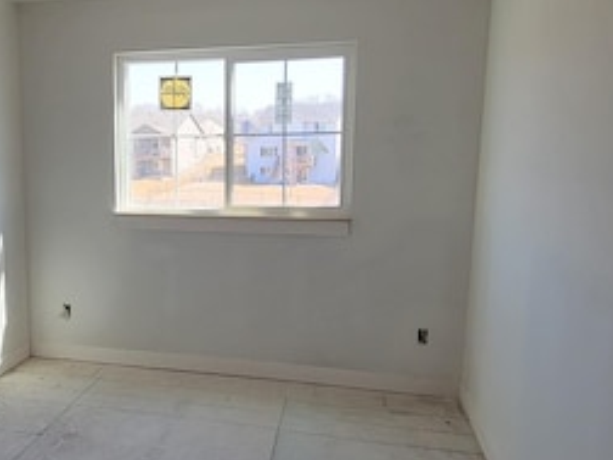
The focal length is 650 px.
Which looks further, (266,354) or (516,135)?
(266,354)

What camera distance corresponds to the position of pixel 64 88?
3849mm

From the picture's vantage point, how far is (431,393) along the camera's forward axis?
3986mm

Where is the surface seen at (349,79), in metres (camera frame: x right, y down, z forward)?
(0.20, -0.84, 3.85)

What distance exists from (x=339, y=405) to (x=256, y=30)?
2145 mm

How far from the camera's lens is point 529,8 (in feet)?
9.72

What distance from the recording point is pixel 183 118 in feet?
13.0

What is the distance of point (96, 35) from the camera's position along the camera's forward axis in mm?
3798

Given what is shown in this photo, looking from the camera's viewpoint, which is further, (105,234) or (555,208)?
(105,234)

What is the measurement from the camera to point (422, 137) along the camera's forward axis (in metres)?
3.82

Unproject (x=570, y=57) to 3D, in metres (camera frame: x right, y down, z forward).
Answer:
(0.81, -0.56, 2.43)

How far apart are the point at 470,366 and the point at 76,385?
218 centimetres

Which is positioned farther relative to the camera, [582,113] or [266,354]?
[266,354]

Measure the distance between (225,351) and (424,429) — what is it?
122cm

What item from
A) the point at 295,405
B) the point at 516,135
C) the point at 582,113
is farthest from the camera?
the point at 295,405

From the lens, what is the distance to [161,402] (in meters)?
3.54

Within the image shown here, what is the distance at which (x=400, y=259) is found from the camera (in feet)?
12.8

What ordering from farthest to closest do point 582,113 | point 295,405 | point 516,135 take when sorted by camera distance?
point 295,405
point 516,135
point 582,113

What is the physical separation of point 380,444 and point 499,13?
215cm

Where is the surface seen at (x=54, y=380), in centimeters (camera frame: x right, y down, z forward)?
(-153, 92, 372)

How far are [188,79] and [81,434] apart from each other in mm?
2160

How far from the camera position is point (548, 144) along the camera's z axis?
2.63m

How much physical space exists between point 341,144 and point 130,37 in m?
1.40
